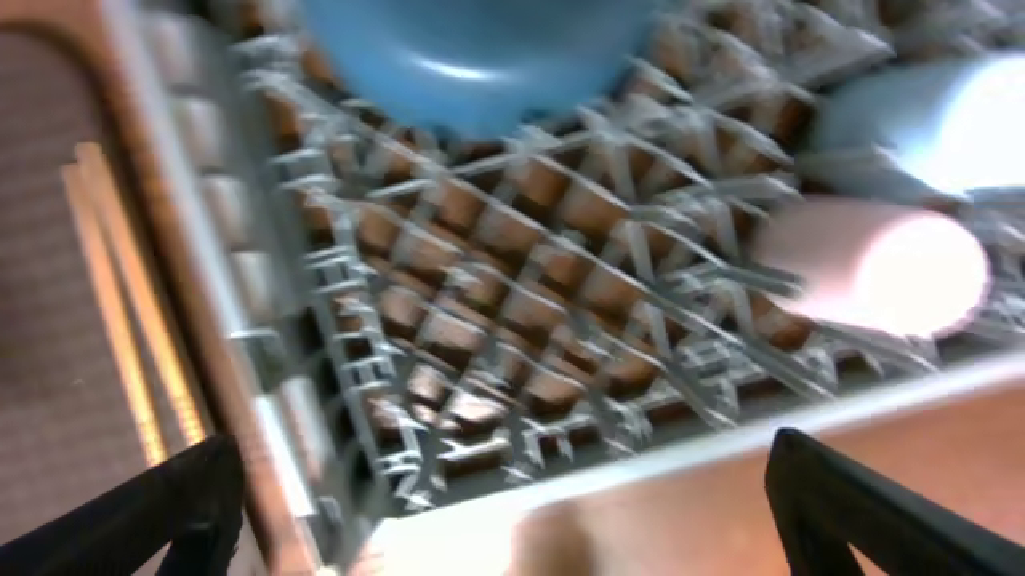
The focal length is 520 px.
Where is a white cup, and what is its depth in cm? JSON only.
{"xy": [881, 263], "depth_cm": 23.5}
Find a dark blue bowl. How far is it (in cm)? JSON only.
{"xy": [465, 48], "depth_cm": 22.9}
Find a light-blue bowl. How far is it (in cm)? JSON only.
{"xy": [945, 128], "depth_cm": 22.9}
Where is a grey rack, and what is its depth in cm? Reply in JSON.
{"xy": [527, 319], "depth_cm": 34.2}
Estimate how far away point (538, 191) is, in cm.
32.7
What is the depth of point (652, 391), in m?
0.342
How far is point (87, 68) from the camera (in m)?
0.310
